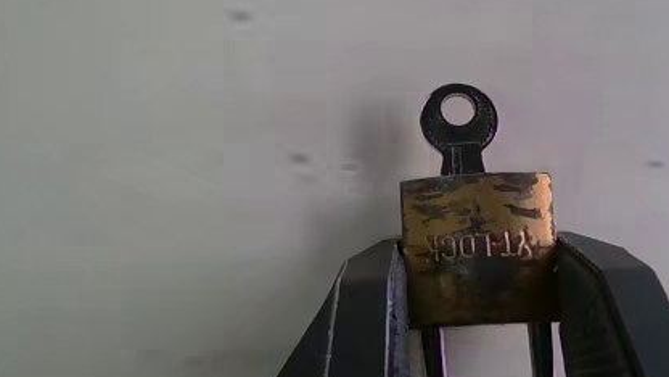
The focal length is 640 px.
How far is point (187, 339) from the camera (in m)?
0.098
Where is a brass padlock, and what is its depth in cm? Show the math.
Location: (478, 237)
Edges: (473, 88), (482, 323)
Apparent size = sqrt((482 - 473)^2 + (323 - 88)^2) = 235 px
Physical size: about 3.7 cm
Distance = focal length * physical size / apparent size = 640 * 3.7 / 235 = 10.1 cm
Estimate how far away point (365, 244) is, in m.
0.107
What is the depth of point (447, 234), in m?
0.095
